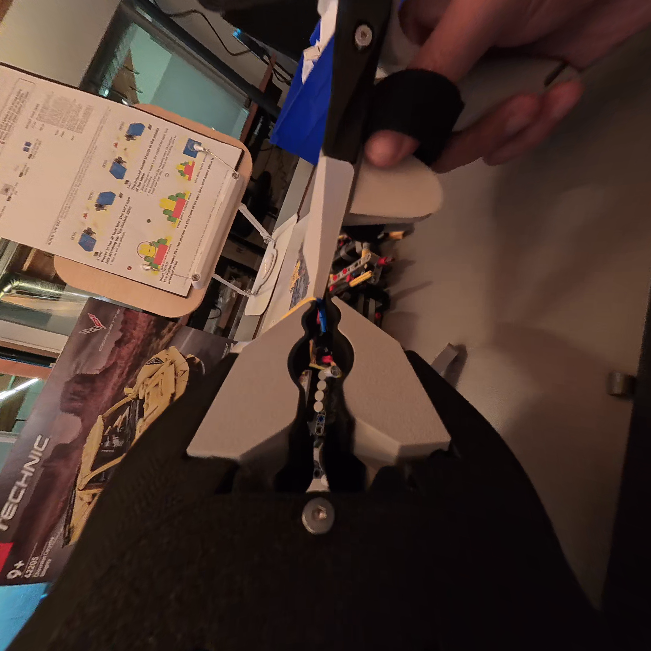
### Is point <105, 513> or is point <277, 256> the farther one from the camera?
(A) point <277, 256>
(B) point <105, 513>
(A) point <277, 256>

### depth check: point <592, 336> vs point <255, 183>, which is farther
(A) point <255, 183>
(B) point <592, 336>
(A) point <255, 183>

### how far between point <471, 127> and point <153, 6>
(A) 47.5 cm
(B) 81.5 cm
(B) 81.5 cm

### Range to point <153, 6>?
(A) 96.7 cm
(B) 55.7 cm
(B) 55.7 cm

